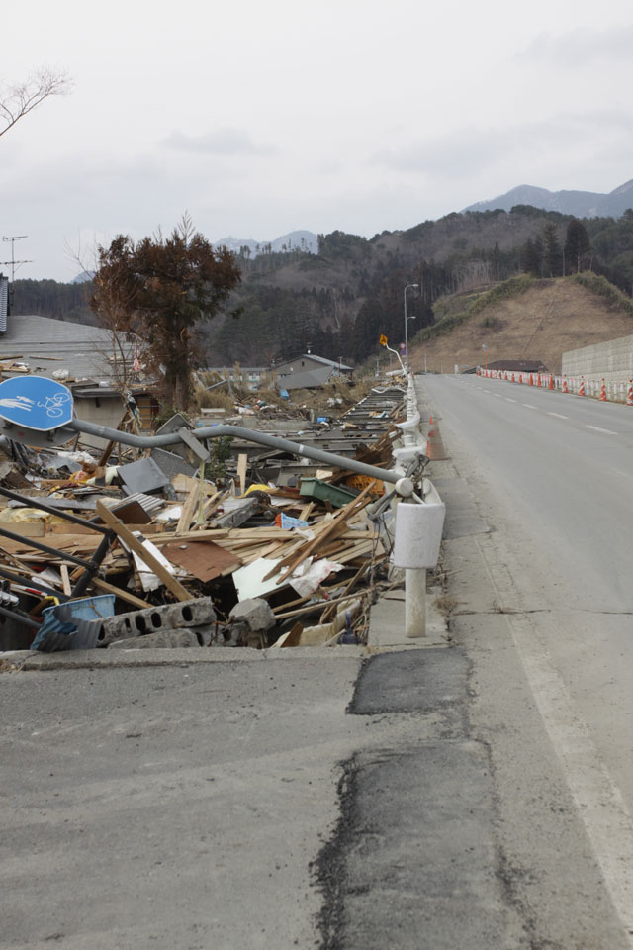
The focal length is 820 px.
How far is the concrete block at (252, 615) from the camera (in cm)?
608.6
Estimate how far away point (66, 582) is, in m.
7.141
